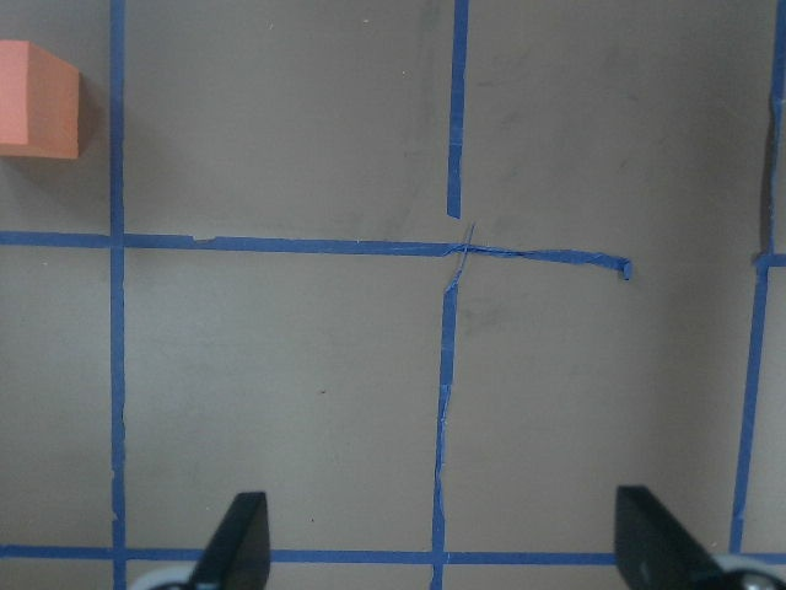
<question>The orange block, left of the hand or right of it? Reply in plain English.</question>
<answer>To grasp the orange block, the jaws have to slide left.</answer>
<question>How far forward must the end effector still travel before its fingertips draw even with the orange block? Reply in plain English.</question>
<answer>The fingertips would draw even with the orange block after a forward move of 22 centimetres.</answer>
